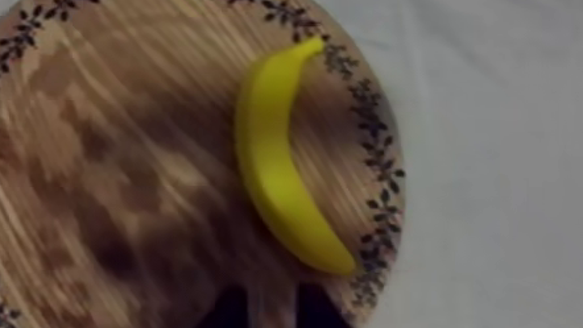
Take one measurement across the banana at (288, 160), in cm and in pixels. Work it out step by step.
Real span ≈ 12.5 cm
Opposite edges: (273, 52), (303, 261)
Apparent span = sqrt((303 - 273)^2 + (261 - 52)^2) = 211 px
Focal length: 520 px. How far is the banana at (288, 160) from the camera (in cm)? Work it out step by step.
Distance from the camera = focal length * real span / apparent span = 520 * 12.5 / 211 = 30.8 cm
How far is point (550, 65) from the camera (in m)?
0.37
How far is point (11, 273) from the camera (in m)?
0.27
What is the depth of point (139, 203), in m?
0.30
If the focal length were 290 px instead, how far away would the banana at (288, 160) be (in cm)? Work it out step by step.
Distance from the camera = focal length * real span / apparent span = 290 * 12.5 / 211 = 17.2 cm
